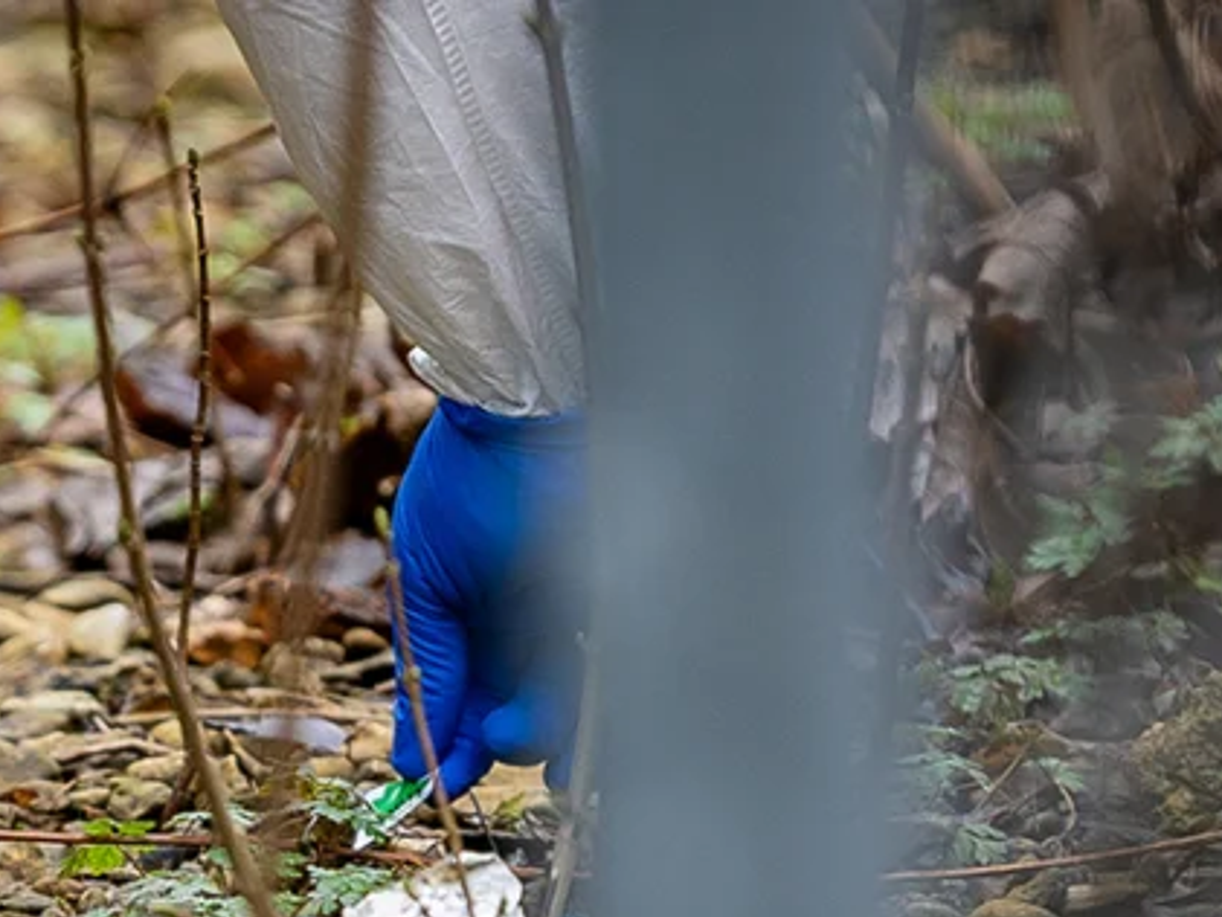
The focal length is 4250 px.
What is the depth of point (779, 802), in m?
0.784
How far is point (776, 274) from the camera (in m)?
0.779
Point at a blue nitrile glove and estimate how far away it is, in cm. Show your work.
Position in the image: (486, 593)
Edge pixels: (474, 784), (494, 413)
Size in pixels = sqrt((494 - 474)^2 + (784 - 413)^2) = 372 px
Real size: about 11.1 cm
Distance = focal length * real size / size in pixels = 4250 * 11.1 / 372 = 126.8 cm
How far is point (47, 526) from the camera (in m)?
1.806
